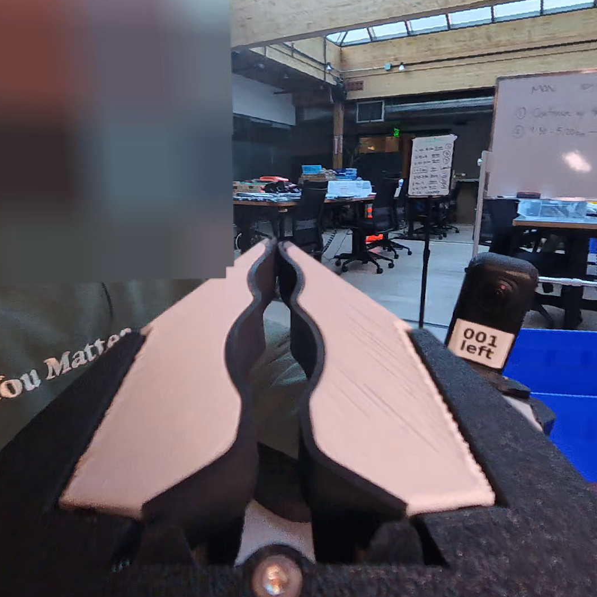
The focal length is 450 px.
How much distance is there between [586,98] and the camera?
218.1cm

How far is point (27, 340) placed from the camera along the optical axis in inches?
11.46

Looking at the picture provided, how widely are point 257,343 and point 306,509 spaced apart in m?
0.357

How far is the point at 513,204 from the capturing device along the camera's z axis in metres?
3.003

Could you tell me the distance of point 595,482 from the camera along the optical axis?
48.6 centimetres

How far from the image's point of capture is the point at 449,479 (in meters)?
0.069

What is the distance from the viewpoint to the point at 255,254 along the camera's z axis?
4.88 inches

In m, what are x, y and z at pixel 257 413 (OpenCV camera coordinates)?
(-0.046, 0.120, 0.480)

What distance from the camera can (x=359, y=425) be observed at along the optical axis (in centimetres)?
7.6

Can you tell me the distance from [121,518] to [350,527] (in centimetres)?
3.5

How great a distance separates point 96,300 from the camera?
0.346 metres

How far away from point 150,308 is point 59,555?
352 mm

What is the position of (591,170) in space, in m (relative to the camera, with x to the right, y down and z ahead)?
(1.405, -0.623, 2.241)

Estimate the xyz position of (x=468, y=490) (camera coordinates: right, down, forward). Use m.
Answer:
(0.024, 0.028, 0.067)

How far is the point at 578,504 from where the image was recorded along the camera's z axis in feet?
0.217
